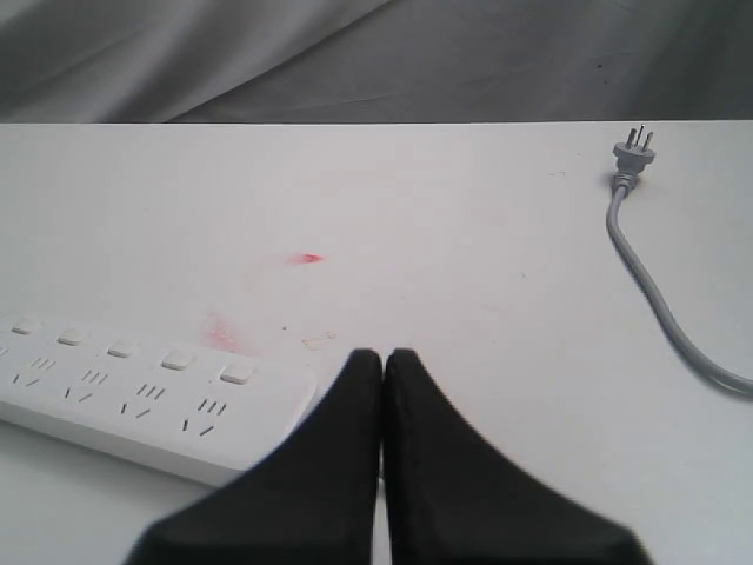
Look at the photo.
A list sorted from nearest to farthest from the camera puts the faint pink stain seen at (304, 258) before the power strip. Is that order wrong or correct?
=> wrong
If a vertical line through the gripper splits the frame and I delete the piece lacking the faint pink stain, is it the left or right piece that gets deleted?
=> right
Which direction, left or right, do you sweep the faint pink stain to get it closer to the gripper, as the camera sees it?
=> right
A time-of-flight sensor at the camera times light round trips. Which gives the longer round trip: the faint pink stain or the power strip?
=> the faint pink stain
